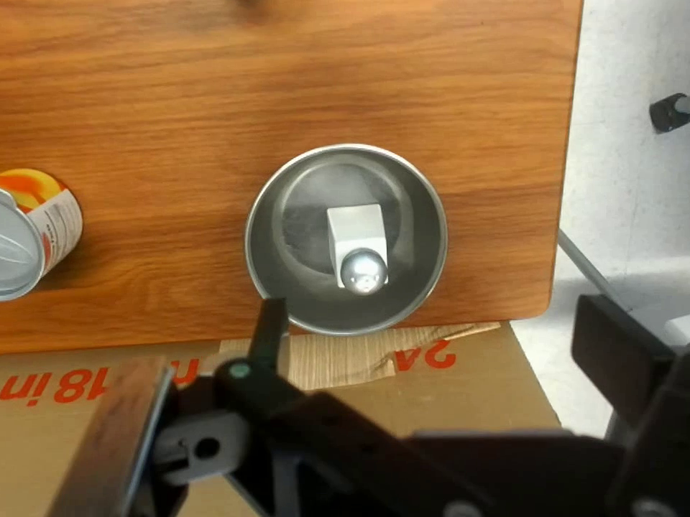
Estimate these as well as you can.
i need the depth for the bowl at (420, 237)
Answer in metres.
0.334 metres
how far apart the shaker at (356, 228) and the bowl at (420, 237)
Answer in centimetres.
4.4 centimetres
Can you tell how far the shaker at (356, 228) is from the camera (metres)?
0.317 metres
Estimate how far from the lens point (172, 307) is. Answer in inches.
14.7 inches
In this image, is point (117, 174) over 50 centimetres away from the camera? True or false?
False
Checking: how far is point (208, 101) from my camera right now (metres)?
0.321 metres
